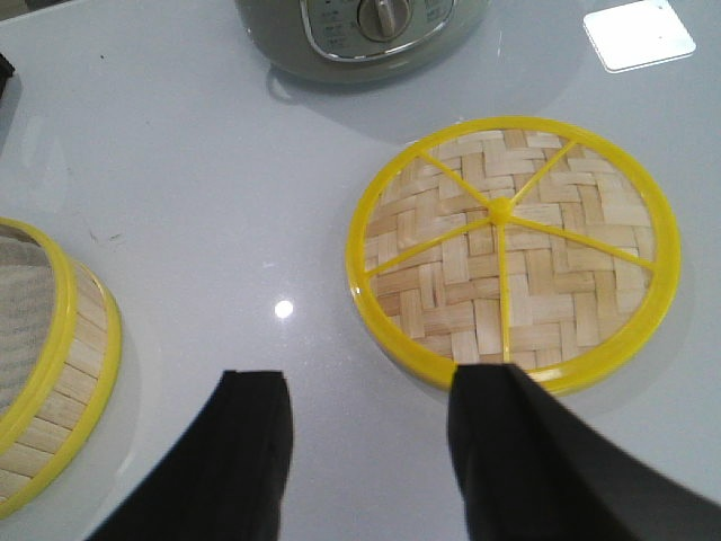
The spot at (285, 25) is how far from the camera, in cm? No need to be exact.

46 cm

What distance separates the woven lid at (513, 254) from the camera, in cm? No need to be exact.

35 cm

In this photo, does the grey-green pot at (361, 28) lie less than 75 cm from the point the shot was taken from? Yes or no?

yes

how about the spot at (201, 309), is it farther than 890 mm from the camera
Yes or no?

no

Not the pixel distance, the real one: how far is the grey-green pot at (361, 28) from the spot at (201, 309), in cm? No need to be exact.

25 cm

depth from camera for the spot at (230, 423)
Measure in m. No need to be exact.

0.09 m

